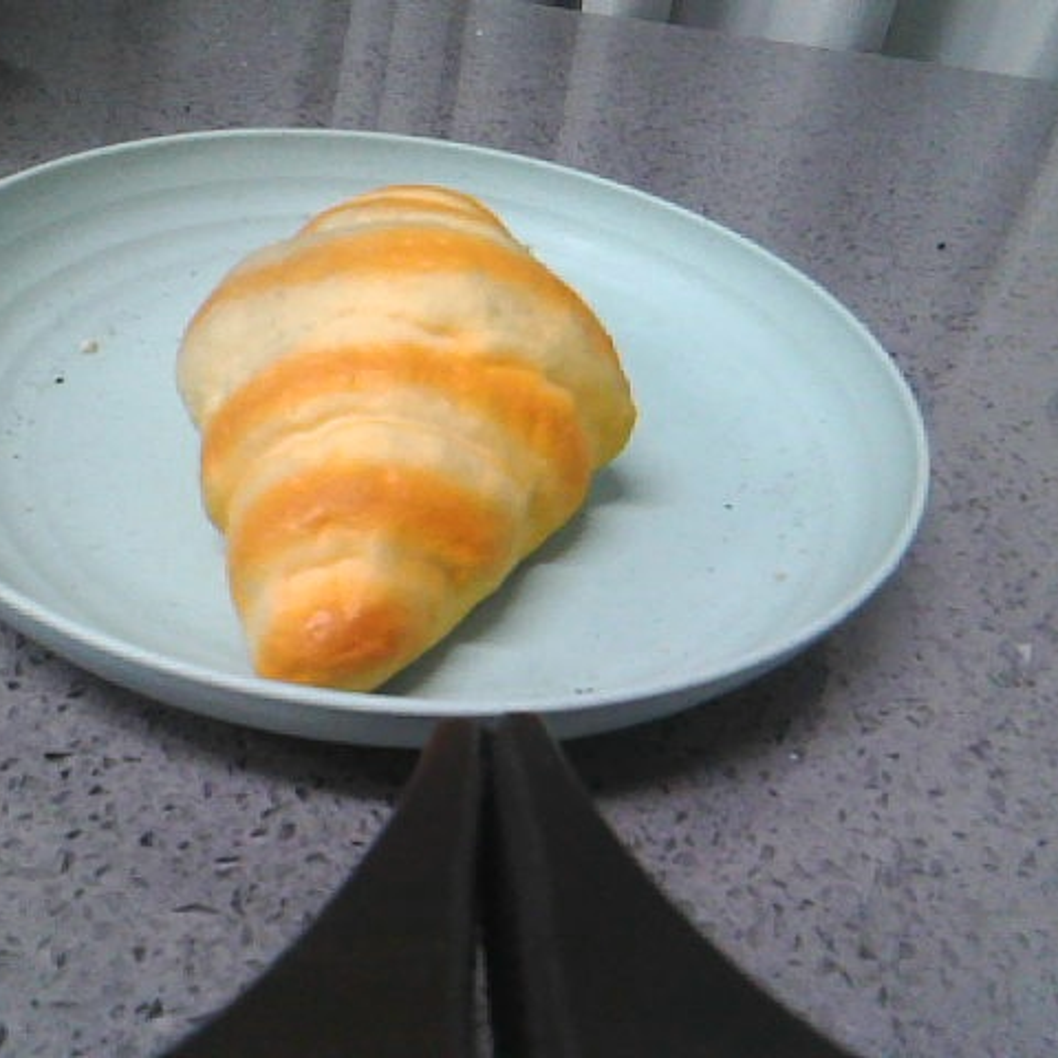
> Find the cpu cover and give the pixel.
not in view
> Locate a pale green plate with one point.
<757, 554>
